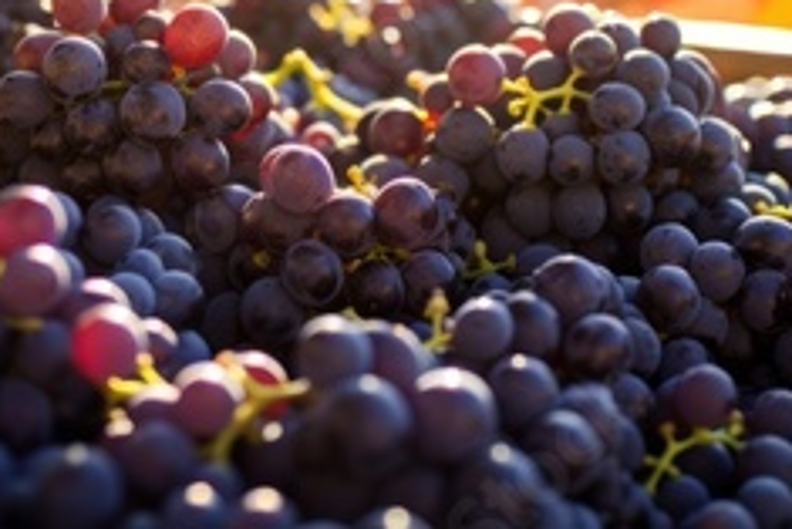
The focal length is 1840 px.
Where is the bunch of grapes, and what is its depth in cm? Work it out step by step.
Pixel: (369, 18)
Edge pixels: (214, 1), (520, 18)
Apparent span = √((520 − 214)² + (18 − 1)²) = 306 px
Physical span ≈ 9.6 cm
Depth = focal length × physical span / apparent span = 1840 × 9.6 / 306 = 57.7 cm
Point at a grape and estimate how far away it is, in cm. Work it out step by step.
Pixel: (453, 416)
Edge pixels: (446, 368), (460, 463)
Apparent span = √((460 − 446)² + (463 − 368)²) = 96 px
Physical span ≈ 1.9 cm
Depth = focal length × physical span / apparent span = 1840 × 1.9 / 96 = 36.4 cm
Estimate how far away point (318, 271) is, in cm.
42.0
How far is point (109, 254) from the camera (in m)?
0.42
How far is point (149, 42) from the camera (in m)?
0.46
